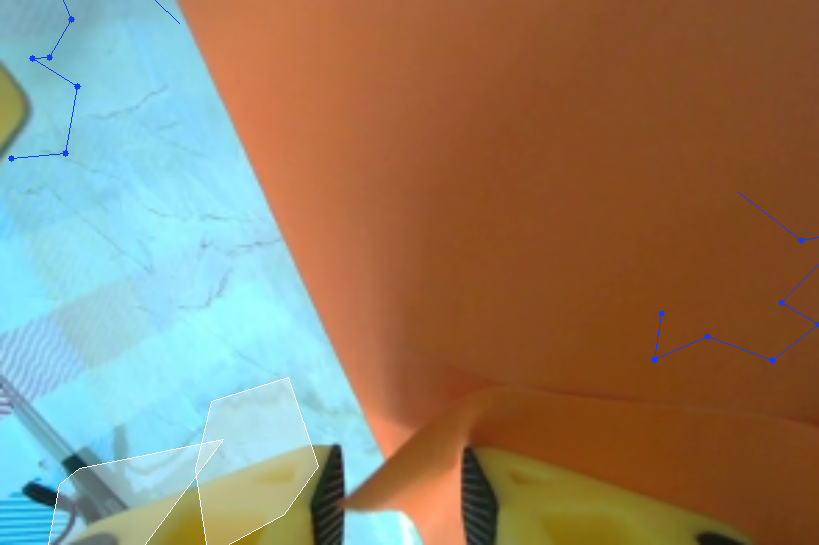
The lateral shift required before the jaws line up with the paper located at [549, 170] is 0.015m to the right.
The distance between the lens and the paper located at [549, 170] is 0.060m.
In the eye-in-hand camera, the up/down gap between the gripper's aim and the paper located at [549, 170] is 0.054m up.
